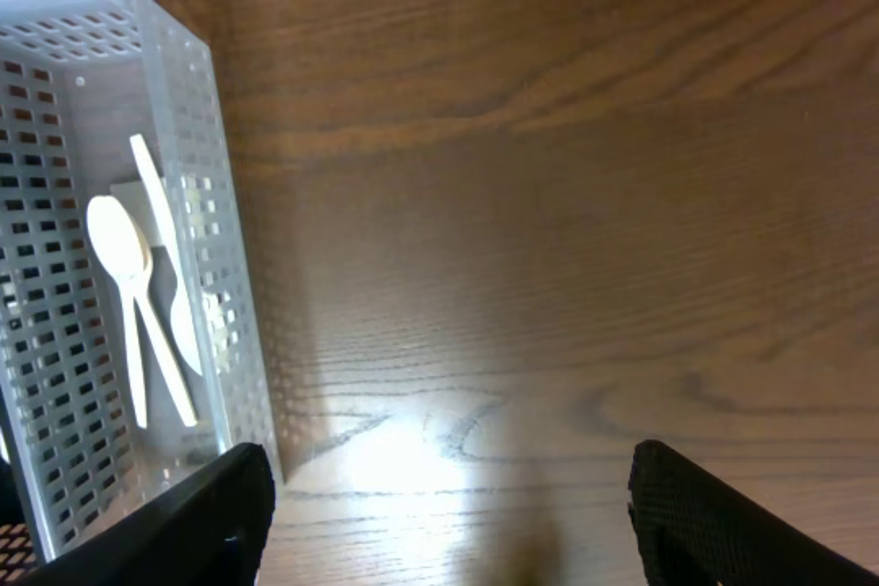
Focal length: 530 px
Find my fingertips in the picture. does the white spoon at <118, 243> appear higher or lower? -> Higher.
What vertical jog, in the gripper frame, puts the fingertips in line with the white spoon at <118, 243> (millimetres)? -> 43 millimeters down.
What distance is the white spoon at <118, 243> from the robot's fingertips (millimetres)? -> 333 millimeters.
